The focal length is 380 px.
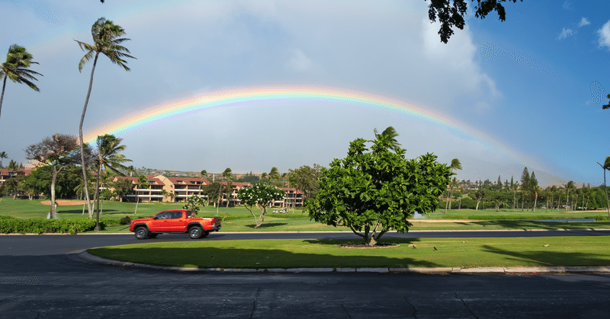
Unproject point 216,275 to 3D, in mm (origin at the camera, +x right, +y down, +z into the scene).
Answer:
(-2737, 3571, 11812)

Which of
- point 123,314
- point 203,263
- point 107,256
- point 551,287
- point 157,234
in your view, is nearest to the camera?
point 123,314

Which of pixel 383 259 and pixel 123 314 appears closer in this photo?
pixel 123 314

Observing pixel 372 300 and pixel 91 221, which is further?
pixel 91 221

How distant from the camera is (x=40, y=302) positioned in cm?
819

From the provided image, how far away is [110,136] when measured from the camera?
4662 cm

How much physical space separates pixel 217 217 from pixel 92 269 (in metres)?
16.3

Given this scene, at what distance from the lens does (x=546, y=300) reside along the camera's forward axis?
7.95 meters

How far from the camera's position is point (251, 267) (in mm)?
12672

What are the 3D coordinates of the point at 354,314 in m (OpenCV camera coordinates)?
(0.92, 2.87, 7.10)

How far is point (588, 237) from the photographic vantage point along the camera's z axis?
2288 centimetres

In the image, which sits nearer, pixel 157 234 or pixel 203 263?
pixel 203 263

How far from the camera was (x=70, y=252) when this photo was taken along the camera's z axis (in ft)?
62.1

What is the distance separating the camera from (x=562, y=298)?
8117 millimetres

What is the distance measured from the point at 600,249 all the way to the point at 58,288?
19.9 meters

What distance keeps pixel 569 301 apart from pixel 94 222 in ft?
131

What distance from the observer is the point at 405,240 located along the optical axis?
76.7 ft

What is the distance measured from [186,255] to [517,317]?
12.8 metres

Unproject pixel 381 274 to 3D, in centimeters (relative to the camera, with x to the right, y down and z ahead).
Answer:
(231, 347, 1155)

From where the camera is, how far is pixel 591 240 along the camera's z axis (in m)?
21.0

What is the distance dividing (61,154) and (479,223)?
58.6 m

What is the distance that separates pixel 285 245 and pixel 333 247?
2670 millimetres

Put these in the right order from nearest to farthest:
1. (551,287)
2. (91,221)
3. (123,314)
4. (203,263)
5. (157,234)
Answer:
1. (123,314)
2. (551,287)
3. (203,263)
4. (157,234)
5. (91,221)
